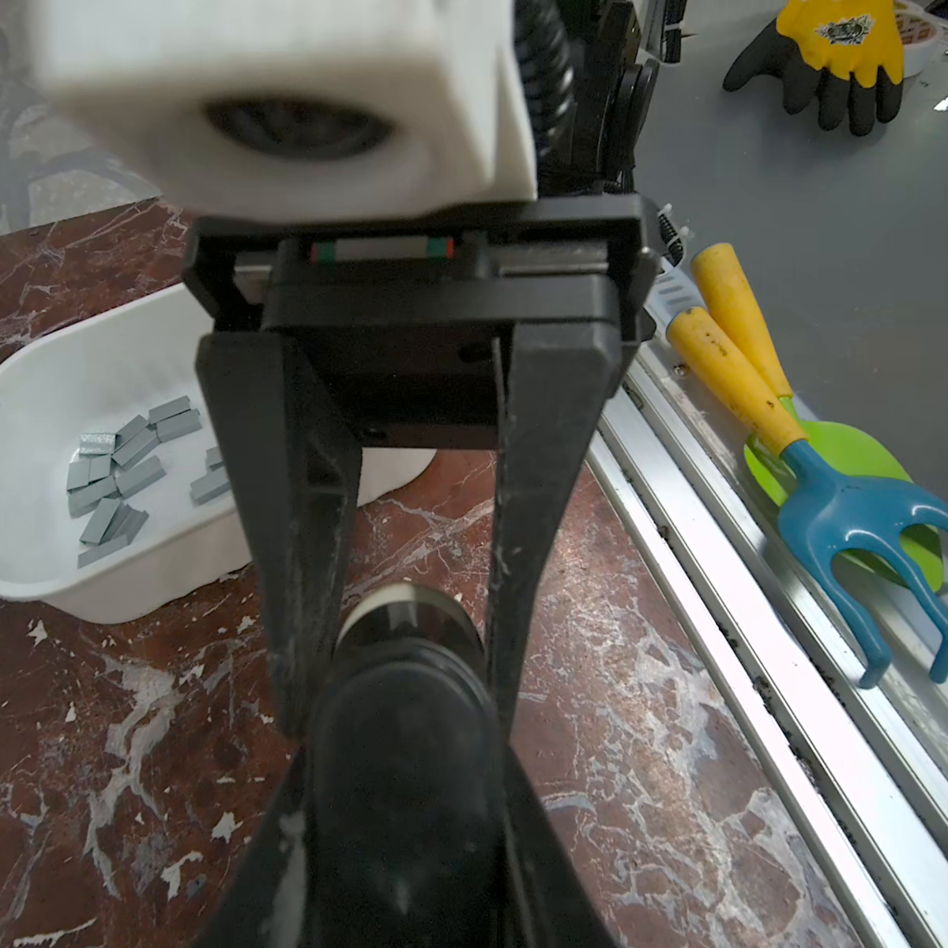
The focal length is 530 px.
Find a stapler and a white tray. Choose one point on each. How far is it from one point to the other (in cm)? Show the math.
Stapler: pixel (401, 820), depth ≈ 6.9 cm
White tray: pixel (9, 533), depth ≈ 26.0 cm
Difference in the image plane ≈ 19.6 cm
Depth difference = 26.0 - 6.9 = 19.1 cm
Distance = √(difference in the image plane² + depth difference²) = √(19.6² + 19.1²) = 27.4 cm
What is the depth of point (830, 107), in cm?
45.0
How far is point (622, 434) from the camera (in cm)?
31.2
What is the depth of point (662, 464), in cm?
29.9
